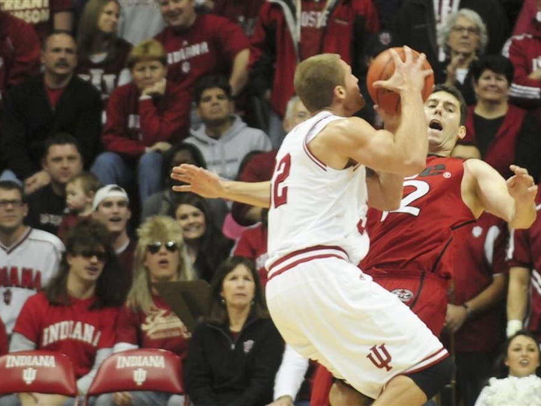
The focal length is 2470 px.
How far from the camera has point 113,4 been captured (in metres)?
23.7

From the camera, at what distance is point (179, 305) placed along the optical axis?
18.3 metres

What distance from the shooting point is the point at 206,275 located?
20140 mm

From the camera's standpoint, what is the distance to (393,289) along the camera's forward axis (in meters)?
13.6

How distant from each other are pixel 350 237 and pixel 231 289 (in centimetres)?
578

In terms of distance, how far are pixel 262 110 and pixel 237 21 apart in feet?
5.85

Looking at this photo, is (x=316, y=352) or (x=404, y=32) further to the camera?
(x=404, y=32)

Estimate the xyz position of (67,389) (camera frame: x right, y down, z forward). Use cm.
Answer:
(-143, 131, 1733)

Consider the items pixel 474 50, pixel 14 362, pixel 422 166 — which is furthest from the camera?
pixel 474 50

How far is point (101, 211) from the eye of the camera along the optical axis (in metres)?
20.7

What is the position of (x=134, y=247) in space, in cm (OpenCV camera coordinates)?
(-114, 37, 2059)

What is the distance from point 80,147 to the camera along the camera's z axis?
75.5 feet

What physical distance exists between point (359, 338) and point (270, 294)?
0.57 meters

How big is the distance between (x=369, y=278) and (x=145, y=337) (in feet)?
22.5

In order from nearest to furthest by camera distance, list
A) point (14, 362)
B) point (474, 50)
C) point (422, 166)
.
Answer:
point (422, 166) → point (14, 362) → point (474, 50)

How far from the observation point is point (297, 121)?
21.0 metres

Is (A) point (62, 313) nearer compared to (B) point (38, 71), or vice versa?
(A) point (62, 313)

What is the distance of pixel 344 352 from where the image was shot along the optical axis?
38.6ft

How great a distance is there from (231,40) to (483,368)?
5725mm

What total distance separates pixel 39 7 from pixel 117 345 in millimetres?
7776

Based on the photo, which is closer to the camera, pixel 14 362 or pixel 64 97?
pixel 14 362

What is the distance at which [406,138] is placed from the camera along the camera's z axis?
37.4 feet

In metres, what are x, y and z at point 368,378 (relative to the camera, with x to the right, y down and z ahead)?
(0.47, 0.84, 11.80)
